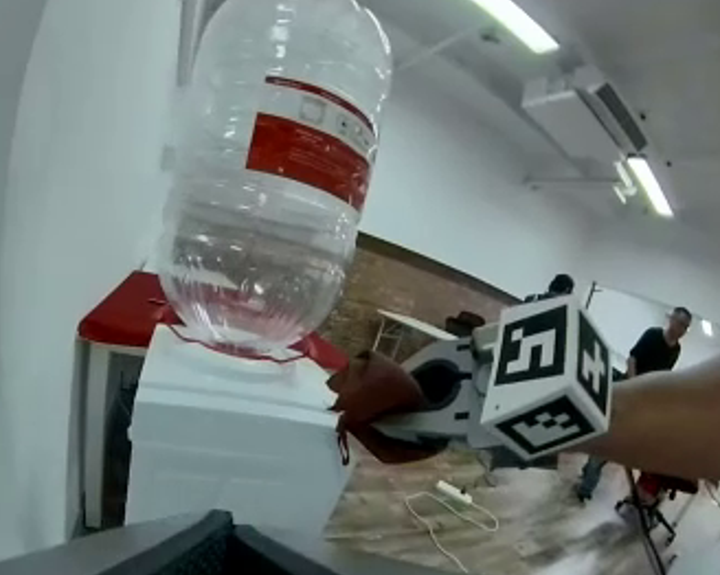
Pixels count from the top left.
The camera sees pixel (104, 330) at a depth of 60.6 centimeters.
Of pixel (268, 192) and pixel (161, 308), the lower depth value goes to pixel (268, 192).
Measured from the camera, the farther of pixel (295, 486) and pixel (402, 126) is pixel (402, 126).
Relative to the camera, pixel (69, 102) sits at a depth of 34.7 centimeters.
